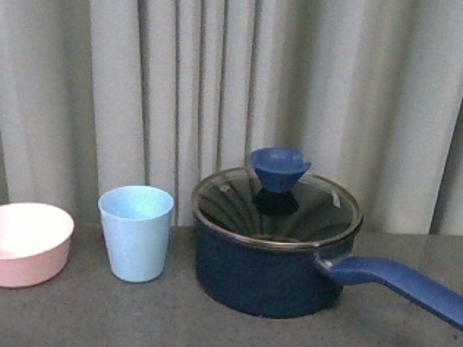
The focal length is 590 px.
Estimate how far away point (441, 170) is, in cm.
67.7
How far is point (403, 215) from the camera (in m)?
0.706
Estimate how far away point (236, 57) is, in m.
0.601
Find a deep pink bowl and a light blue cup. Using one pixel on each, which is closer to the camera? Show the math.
Deep pink bowl: at (15, 242), depth ≈ 65.2 cm
Light blue cup: at (148, 237), depth ≈ 57.9 cm
Comparison: 57.9 < 65.2
Closer to the camera: light blue cup
